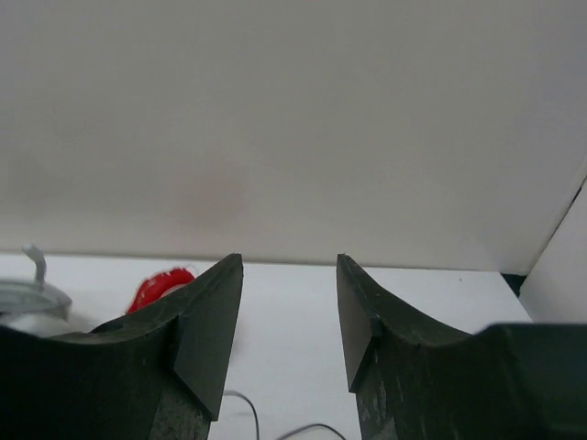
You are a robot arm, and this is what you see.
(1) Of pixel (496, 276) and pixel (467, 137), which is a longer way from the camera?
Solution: Pixel (496, 276).
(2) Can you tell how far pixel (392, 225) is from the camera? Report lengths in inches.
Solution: About 24.1 inches.
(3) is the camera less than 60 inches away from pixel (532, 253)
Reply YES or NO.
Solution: YES.
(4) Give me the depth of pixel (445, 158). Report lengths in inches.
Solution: About 21.1 inches.
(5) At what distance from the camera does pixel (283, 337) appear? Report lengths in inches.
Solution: About 20.8 inches.
